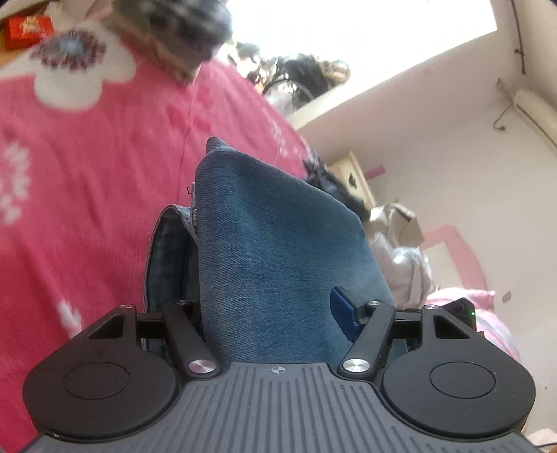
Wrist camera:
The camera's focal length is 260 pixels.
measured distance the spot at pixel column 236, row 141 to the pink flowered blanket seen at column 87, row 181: 0.35 metres
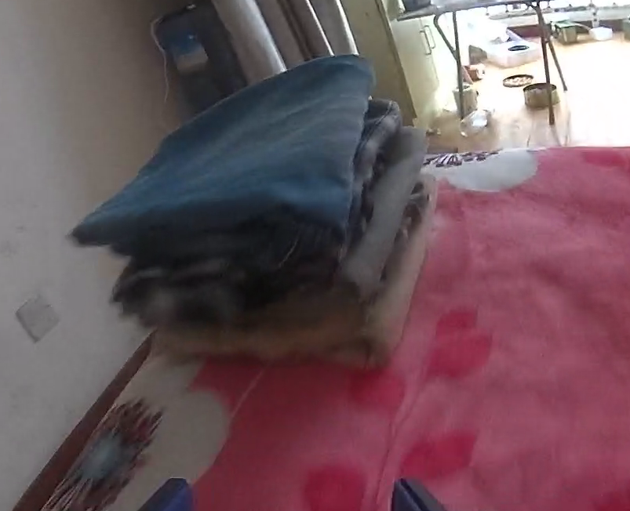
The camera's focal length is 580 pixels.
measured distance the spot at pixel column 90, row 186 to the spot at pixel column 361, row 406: 1.09 metres
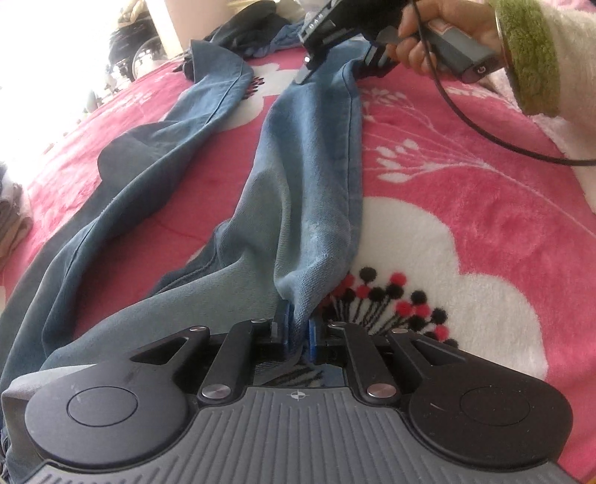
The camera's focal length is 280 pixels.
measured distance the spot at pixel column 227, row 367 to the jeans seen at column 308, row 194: 0.14 metres
